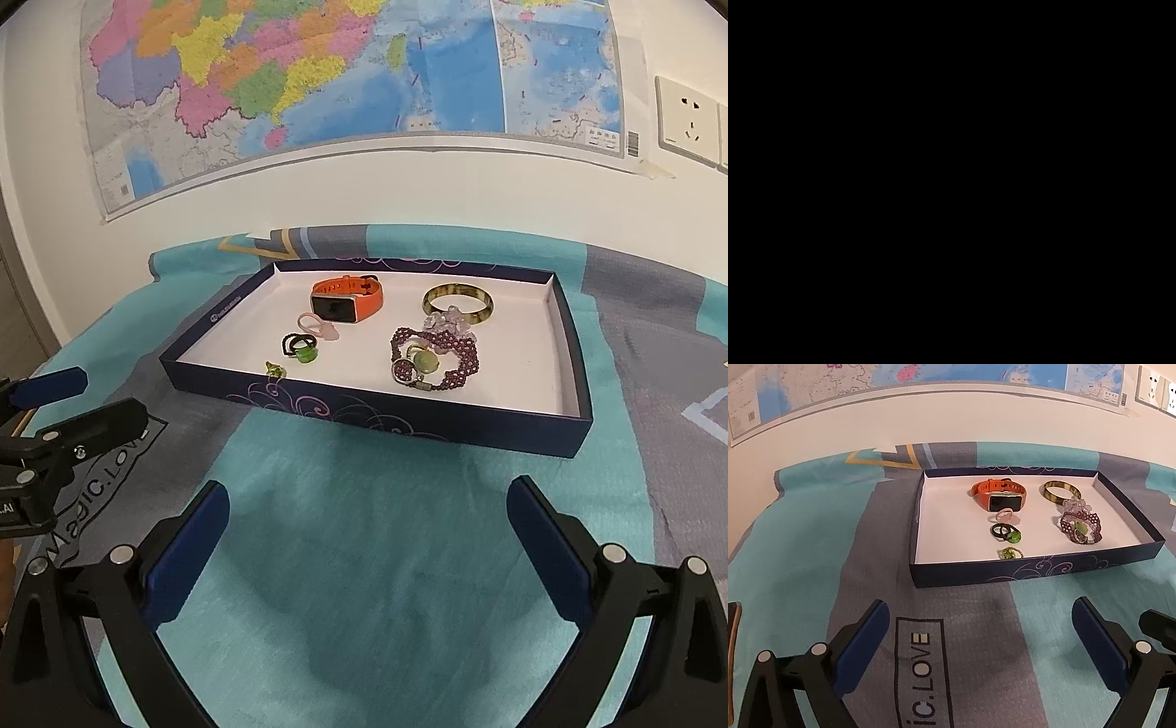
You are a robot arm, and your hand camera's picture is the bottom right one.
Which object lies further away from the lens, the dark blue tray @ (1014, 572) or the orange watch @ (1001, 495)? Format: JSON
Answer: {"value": "orange watch"}
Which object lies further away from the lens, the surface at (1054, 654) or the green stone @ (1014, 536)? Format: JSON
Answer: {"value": "green stone @ (1014, 536)"}
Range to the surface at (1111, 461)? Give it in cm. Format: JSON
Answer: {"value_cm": 36.6}
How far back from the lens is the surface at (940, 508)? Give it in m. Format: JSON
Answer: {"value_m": 0.290}
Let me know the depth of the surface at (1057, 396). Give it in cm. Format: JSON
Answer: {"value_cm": 30.9}
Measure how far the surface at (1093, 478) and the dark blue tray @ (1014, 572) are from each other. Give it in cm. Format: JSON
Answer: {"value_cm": 26.8}
